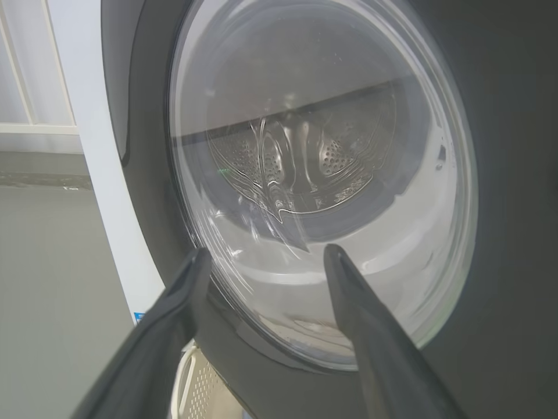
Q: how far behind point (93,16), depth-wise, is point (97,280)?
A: 43.9 cm.
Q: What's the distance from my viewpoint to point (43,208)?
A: 101.5 cm.
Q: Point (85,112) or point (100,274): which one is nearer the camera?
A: Point (85,112).
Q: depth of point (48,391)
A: 49.4 cm.
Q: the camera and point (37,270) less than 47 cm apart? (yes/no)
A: No.
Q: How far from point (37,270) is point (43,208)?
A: 38.0 cm.
